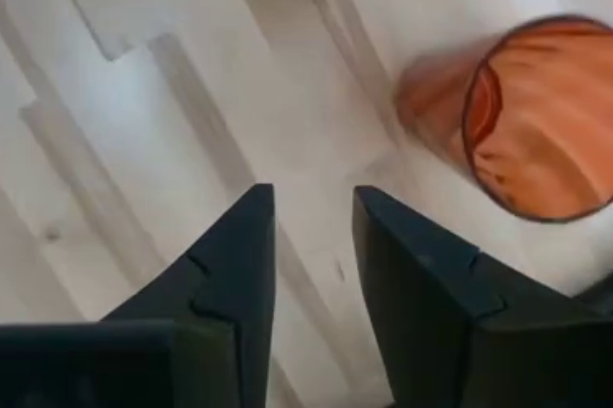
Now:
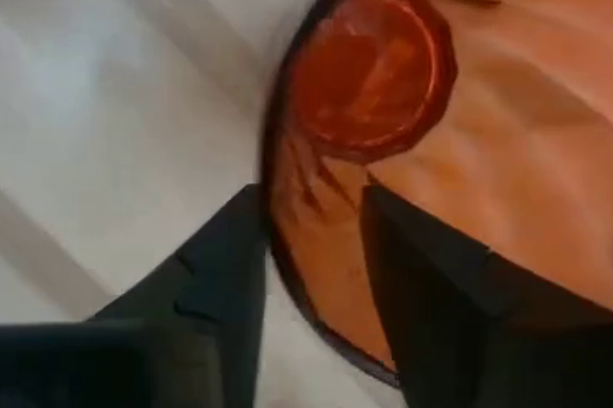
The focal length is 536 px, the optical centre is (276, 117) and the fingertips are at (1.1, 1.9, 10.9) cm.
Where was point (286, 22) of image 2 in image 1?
[412, 68]
